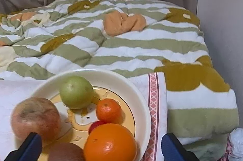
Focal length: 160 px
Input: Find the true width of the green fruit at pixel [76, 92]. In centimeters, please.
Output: About 5.0cm.
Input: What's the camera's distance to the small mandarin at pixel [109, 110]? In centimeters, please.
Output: About 21.3cm.
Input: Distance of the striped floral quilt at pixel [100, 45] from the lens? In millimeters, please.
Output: About 692mm.
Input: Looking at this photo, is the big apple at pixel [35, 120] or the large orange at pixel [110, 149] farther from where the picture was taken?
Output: The big apple.
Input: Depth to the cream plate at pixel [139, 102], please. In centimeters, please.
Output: About 21.8cm.
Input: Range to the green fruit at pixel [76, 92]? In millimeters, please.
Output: About 225mm.
